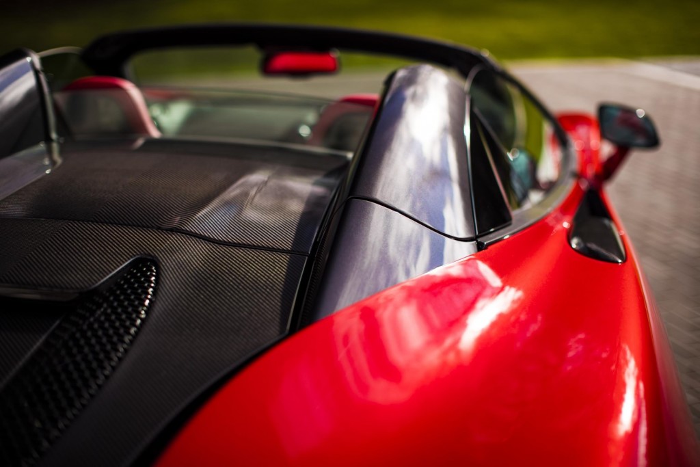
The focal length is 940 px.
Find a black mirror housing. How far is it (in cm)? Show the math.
Pixel: (626, 126)
Opposite edges: (598, 113), (658, 141)
Apparent span = √((658 - 598)² + (141 - 113)²) = 66 px
Physical span ≈ 18.3 cm
Depth = focal length · physical span / apparent span = 940 · 18.3 / 66 = 260.6 cm
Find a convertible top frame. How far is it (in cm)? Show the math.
Pixel: (275, 37)
Opposite edges: (87, 46), (499, 68)
Apparent span = √((499 - 87)² + (68 - 46)²) = 413 px
Physical span ≈ 119.4 cm
Depth = focal length · physical span / apparent span = 940 · 119.4 / 413 = 271.8 cm
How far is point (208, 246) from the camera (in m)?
1.67
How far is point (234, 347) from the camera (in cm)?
153.0
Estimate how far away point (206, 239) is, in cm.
167.9
